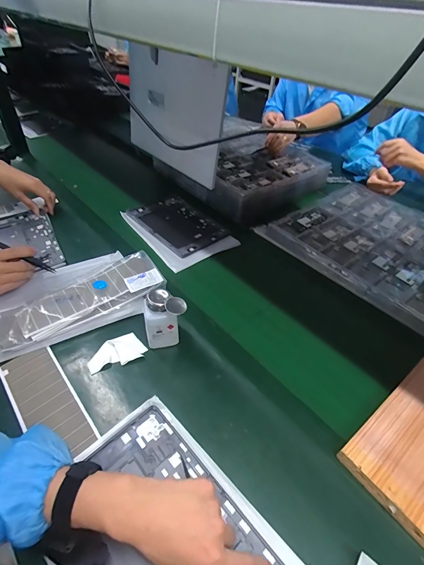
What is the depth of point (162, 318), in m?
0.491
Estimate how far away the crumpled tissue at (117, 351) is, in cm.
52.5
